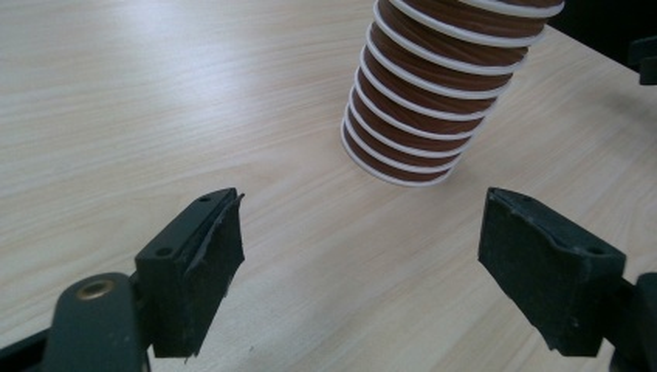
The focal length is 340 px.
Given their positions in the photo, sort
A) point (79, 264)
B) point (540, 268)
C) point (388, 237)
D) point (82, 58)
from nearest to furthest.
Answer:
point (540, 268)
point (79, 264)
point (388, 237)
point (82, 58)

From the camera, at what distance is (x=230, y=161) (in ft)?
0.71

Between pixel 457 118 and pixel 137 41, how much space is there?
0.870ft

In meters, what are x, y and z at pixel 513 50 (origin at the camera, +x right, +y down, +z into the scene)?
(0.090, -0.066, 0.162)

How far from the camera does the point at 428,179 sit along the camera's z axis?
22.7cm

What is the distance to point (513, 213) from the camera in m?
0.08

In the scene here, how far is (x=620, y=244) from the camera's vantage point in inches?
9.02

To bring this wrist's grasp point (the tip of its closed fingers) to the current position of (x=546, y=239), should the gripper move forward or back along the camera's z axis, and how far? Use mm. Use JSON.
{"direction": "back", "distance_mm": 42}

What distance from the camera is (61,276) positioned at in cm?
15.4

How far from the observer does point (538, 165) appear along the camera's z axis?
0.884 ft

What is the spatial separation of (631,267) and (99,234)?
31.8 centimetres

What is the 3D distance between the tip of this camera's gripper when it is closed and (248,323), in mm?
84

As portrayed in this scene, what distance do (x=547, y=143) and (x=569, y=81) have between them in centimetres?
14.3

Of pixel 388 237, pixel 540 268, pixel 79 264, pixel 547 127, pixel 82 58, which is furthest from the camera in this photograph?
pixel 547 127

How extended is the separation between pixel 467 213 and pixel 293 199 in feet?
0.38

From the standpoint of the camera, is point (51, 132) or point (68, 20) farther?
point (68, 20)

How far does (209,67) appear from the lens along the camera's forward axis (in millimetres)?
275

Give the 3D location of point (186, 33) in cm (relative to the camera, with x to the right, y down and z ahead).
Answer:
(-12.8, -13.8, 30.1)

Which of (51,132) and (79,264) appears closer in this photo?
(79,264)

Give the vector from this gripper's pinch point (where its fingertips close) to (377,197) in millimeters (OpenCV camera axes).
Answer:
(22, 0, 105)

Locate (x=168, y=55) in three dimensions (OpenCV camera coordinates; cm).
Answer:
(-13.3, -10.8, 27.6)

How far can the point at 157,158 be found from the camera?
20.7cm

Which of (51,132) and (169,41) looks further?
(169,41)

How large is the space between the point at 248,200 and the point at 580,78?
411 mm

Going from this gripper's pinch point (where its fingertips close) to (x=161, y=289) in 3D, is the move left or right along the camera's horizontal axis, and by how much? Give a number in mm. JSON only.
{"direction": "left", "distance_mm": 42}

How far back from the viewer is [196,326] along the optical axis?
0.229ft

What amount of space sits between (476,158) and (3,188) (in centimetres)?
29.9
